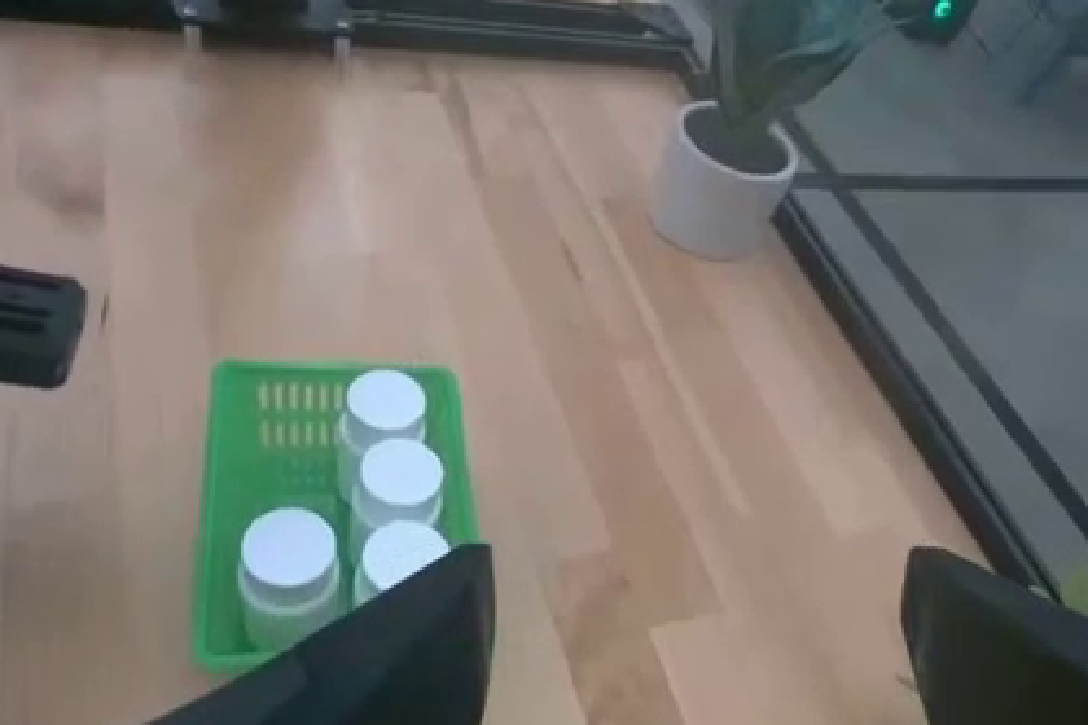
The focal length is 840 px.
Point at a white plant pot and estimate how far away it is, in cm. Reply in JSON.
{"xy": [713, 203], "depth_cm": 60.5}
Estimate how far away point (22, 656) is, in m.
0.349
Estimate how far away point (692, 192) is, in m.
0.606
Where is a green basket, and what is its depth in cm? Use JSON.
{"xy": [278, 400], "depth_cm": 41.8}
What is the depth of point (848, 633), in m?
0.477
